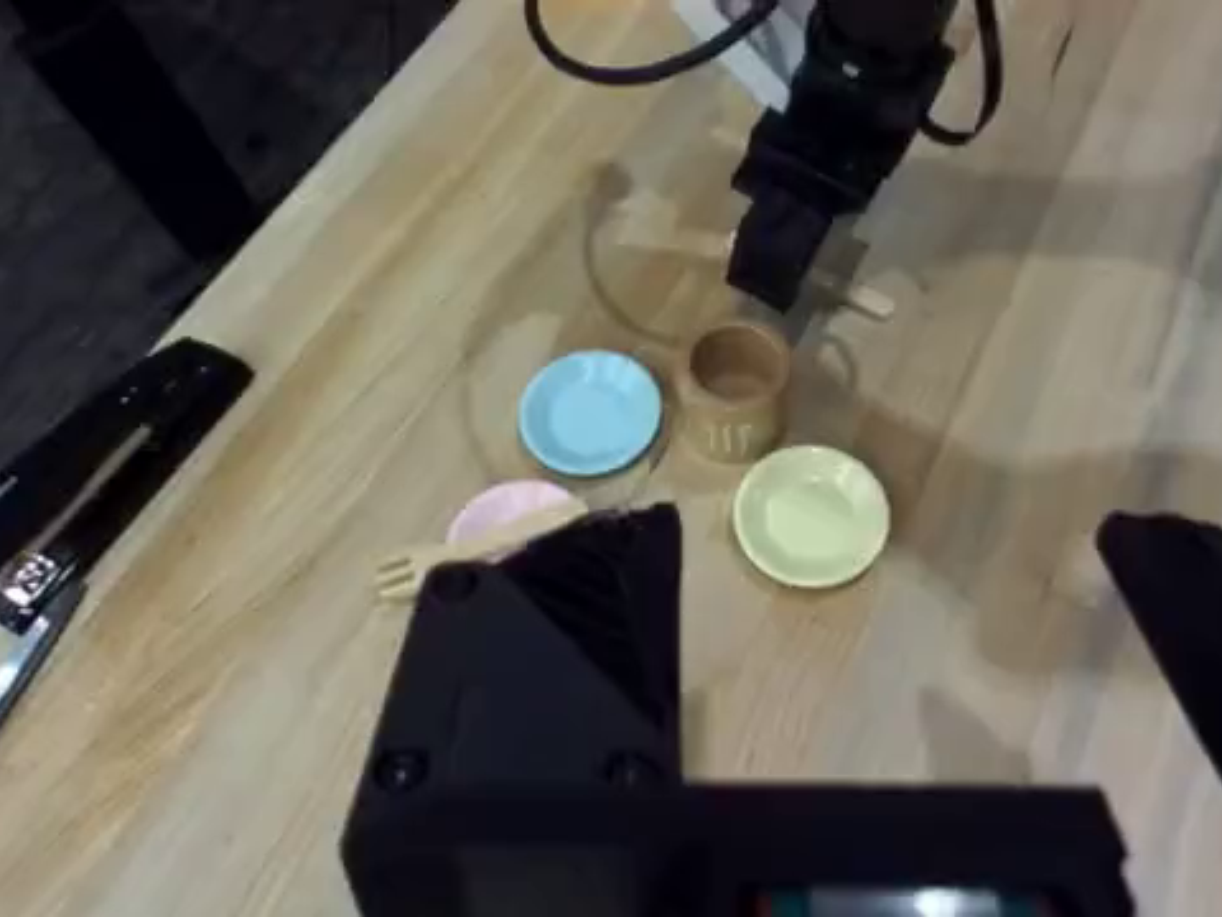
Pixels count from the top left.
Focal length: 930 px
The pale yellow plate at (810,500) measures 8.0 centimetres across.
The camera sees the black stapler at (47,513) at a depth of 47.1 centimetres.
From the viewpoint of this photo, the pink plate at (518,497) is 49.4 centimetres away.
